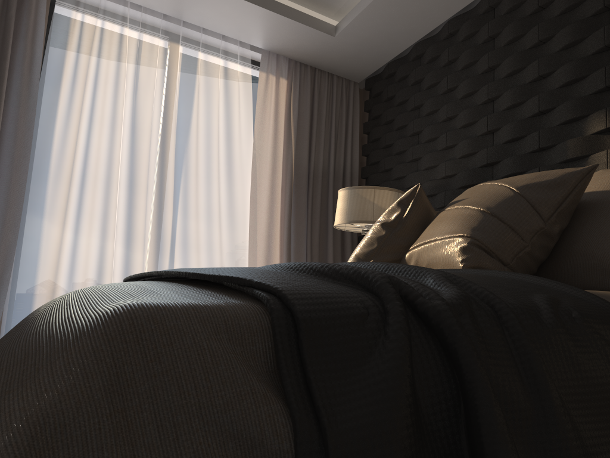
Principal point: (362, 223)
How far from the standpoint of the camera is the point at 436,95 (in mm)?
3697

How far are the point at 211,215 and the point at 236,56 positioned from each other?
4.10 feet

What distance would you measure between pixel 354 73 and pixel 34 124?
2.47m

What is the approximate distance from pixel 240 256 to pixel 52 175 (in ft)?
4.39

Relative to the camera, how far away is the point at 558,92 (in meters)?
2.69

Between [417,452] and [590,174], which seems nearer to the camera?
[417,452]

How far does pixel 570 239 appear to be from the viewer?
5.32 feet

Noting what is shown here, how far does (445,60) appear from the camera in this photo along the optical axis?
3581 millimetres

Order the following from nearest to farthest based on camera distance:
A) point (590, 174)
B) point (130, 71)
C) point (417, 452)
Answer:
point (417, 452) → point (590, 174) → point (130, 71)

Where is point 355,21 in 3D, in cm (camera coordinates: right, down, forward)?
(-5, -142, 369)

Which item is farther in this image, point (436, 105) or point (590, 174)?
point (436, 105)

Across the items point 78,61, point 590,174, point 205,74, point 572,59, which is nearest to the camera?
point 590,174

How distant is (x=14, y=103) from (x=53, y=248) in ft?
2.88

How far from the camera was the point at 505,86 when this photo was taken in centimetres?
306

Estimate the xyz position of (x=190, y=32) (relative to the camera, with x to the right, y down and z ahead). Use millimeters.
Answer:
(-1258, -1402, 3844)

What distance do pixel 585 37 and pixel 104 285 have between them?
8.11 feet

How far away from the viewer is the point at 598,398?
67 cm

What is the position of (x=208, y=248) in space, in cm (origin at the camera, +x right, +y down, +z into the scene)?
(-112, 18, 380)

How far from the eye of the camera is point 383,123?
427 cm

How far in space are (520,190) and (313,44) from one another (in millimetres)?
2882

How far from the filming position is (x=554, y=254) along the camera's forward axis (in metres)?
1.66

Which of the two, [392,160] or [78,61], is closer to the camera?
[78,61]

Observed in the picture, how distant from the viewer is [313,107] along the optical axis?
443 cm
